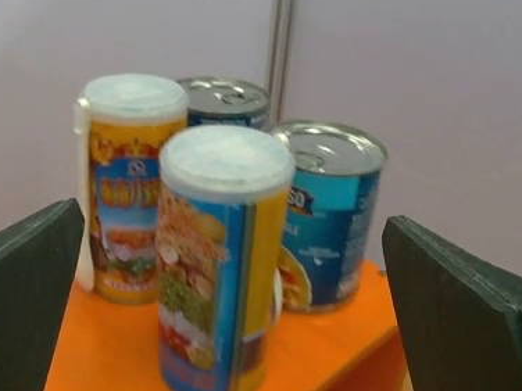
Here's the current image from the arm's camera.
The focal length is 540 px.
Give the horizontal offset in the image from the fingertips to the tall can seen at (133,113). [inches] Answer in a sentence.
The left-right offset of the tall can seen at (133,113) with respect to the end effector is 2.3 inches left.
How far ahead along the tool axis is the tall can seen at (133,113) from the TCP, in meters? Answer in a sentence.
Counting only the direction the gripper points, the tall can seen at (133,113) is ahead of the jaw tips by 0.136 meters.
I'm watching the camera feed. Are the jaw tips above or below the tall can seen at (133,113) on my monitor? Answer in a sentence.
The jaw tips appear below the tall can seen at (133,113) in the photo.
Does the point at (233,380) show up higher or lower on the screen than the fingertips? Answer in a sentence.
The point at (233,380) is lower in the image.
